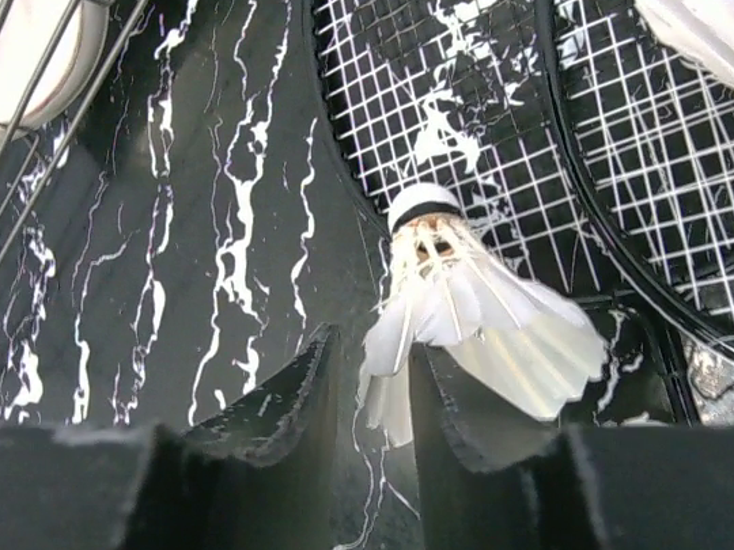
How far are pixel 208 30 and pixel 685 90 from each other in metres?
0.22

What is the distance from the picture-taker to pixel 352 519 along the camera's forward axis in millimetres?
231

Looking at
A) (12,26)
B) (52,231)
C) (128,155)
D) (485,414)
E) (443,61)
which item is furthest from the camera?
(52,231)

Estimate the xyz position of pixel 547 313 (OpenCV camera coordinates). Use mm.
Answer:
(51, 11, 150)

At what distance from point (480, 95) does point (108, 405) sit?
26.4 centimetres

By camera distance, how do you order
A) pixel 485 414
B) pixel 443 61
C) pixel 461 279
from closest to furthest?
1. pixel 485 414
2. pixel 461 279
3. pixel 443 61

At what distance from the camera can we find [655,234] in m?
0.16

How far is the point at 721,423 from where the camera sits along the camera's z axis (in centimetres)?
16.4

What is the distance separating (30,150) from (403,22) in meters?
0.26

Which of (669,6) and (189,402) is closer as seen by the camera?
(669,6)

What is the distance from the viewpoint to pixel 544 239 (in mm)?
188

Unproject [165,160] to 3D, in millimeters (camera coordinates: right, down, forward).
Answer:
(-107, -60, 283)

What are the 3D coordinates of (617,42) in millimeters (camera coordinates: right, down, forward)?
(80, -74, 165)

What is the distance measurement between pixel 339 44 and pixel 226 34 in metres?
0.07

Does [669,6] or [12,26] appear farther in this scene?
[12,26]

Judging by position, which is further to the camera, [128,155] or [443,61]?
[128,155]

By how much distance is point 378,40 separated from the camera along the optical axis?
0.22 metres

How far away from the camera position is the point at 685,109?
0.504 ft

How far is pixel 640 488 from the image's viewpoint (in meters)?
0.03

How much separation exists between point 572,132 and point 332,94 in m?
0.10

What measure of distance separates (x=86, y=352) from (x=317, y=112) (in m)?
0.20

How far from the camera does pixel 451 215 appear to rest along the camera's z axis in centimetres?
17.1

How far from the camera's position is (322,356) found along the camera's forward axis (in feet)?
0.39
